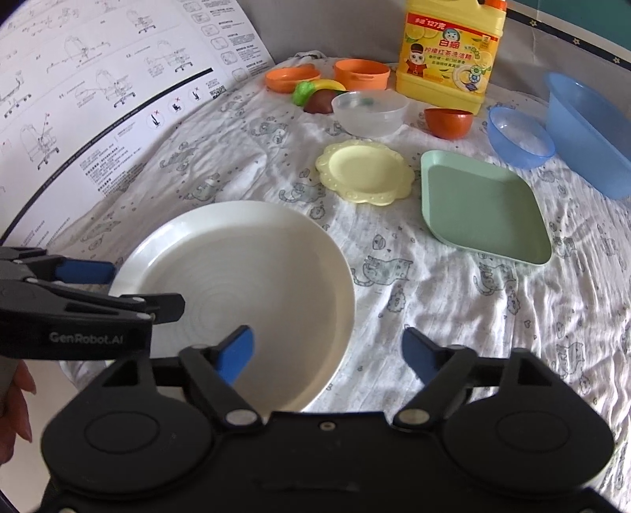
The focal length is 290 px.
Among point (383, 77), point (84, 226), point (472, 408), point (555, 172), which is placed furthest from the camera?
point (383, 77)

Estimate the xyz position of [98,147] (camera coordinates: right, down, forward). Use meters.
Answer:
(-0.330, -0.164, 0.305)

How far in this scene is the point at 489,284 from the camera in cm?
21.5

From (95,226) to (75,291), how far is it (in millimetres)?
232

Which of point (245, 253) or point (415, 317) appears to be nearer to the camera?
point (415, 317)

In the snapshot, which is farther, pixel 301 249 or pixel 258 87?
pixel 258 87

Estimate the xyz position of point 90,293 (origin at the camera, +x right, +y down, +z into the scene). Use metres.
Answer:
(-0.113, 0.016, 0.107)

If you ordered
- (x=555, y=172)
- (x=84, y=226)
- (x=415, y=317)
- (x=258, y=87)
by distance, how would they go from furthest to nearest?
1. (x=258, y=87)
2. (x=555, y=172)
3. (x=84, y=226)
4. (x=415, y=317)

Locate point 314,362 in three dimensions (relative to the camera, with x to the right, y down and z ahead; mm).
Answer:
(-7, 61, 170)

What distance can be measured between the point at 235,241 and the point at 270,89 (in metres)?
0.327

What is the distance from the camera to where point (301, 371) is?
16.9 cm

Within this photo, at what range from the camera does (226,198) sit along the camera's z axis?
0.265 meters

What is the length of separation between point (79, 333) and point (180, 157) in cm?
30.6

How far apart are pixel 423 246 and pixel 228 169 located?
218 mm

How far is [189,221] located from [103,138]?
26.5cm

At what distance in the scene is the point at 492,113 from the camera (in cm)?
31.2

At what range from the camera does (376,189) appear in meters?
0.272

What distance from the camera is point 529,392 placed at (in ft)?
0.180

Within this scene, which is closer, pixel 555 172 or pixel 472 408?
pixel 472 408

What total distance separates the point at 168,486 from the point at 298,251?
0.193 meters

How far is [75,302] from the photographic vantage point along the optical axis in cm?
9.4

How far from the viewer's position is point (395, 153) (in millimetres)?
300

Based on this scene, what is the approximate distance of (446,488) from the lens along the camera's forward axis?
3.6 cm
